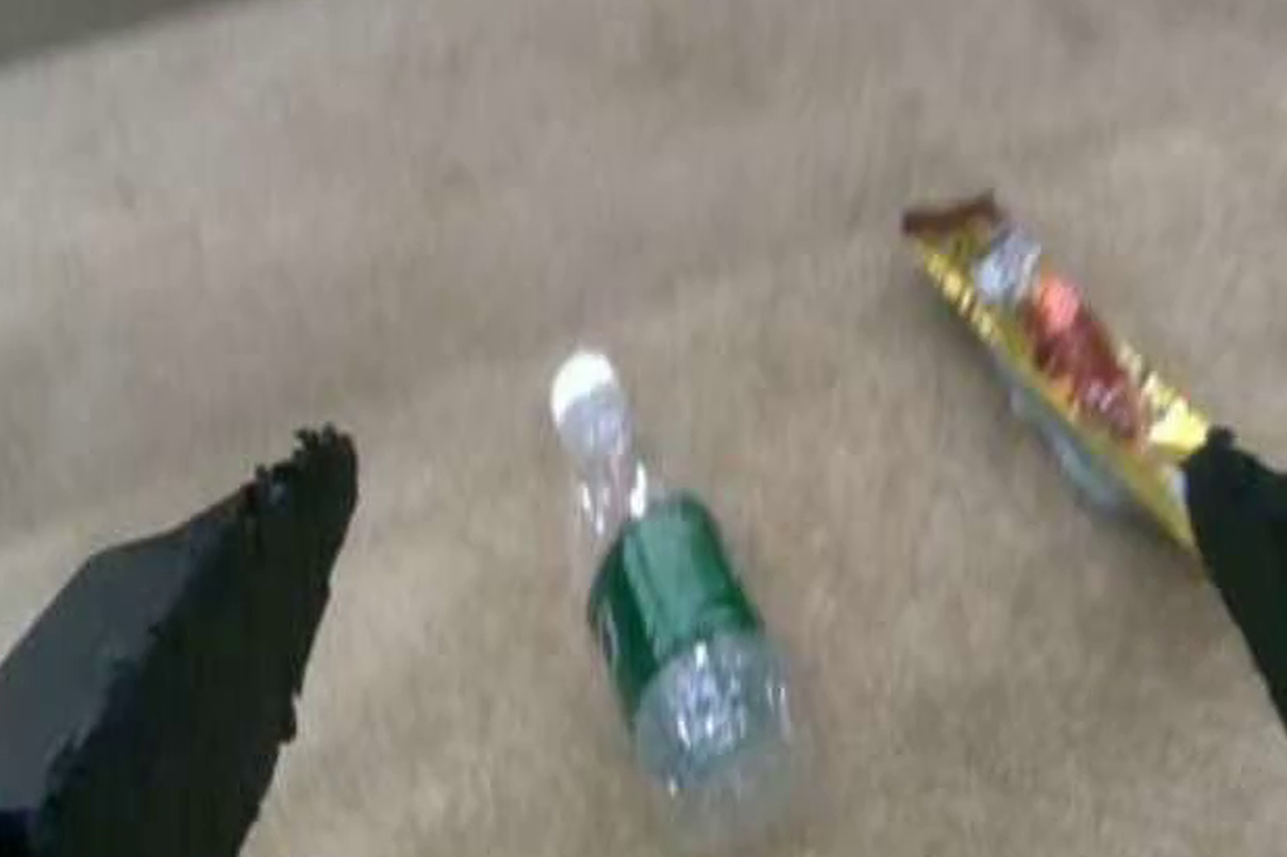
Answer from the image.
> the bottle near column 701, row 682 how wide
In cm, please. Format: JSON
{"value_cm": 5.8}
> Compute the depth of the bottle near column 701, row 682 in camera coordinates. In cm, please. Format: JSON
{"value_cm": 34.8}
